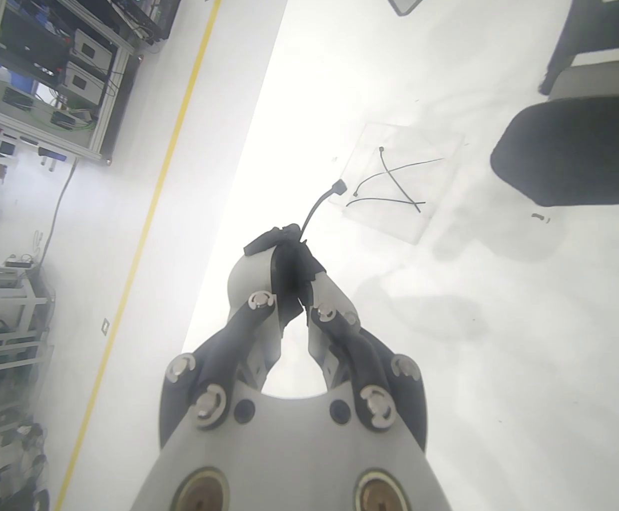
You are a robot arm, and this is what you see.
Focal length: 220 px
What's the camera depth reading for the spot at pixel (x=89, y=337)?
The spot at pixel (x=89, y=337) sits about 2.003m away.
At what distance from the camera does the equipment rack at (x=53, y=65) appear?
I'd estimate 1.914m.
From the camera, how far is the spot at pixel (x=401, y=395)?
Estimated at 0.069m.
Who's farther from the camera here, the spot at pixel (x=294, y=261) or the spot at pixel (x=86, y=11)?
The spot at pixel (x=86, y=11).
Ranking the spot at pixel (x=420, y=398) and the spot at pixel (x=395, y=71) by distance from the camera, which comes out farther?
The spot at pixel (x=395, y=71) sits farther back.
